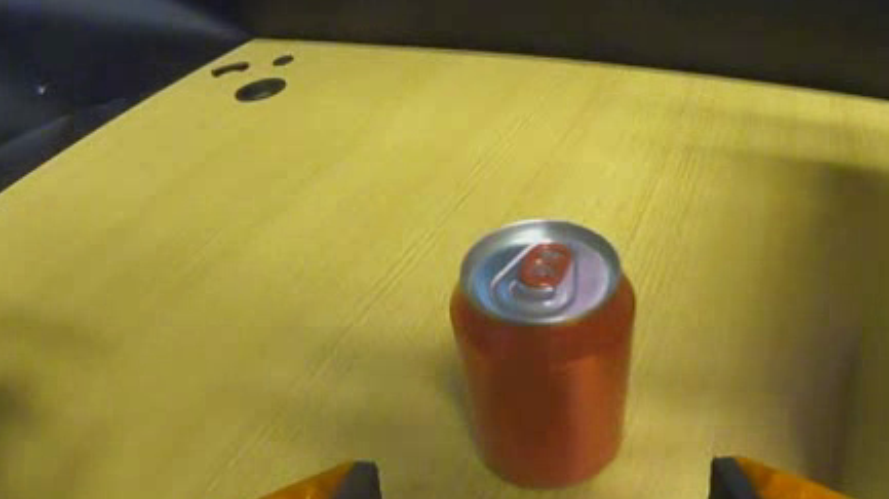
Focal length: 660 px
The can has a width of 6 cm.
